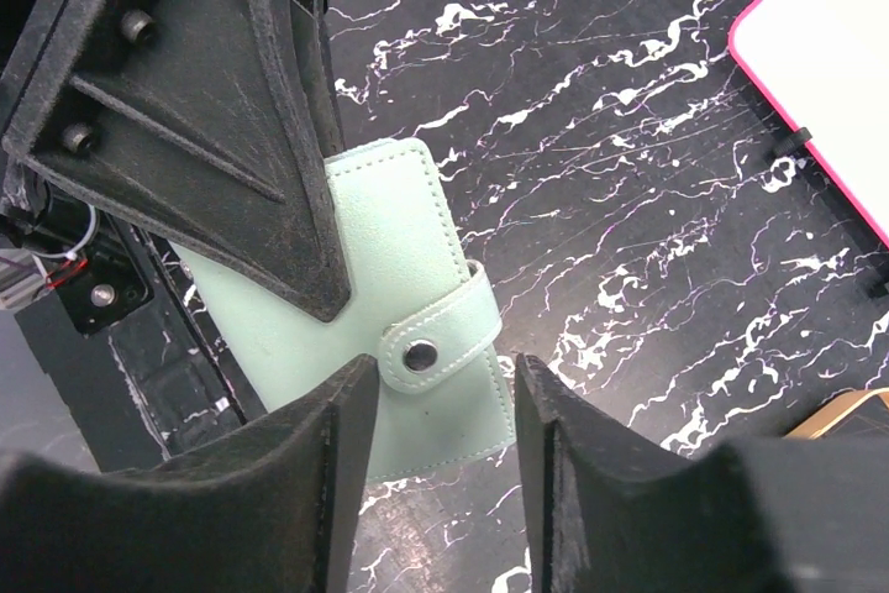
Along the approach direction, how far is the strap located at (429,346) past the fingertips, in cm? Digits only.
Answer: 0.9
